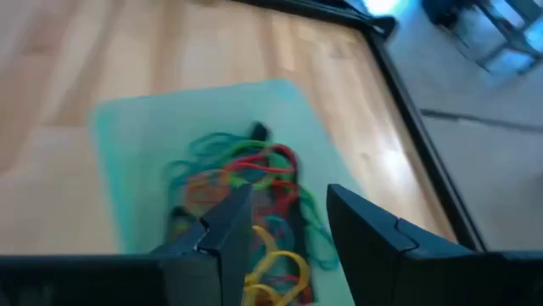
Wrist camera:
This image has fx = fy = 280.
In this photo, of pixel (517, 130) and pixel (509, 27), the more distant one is pixel (509, 27).
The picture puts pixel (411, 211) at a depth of 0.3 metres.
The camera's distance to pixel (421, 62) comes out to 2.3 metres.
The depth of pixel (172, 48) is 0.4 metres.
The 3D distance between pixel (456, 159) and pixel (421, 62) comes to 1.0 metres.
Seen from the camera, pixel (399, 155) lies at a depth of 0.4 metres.
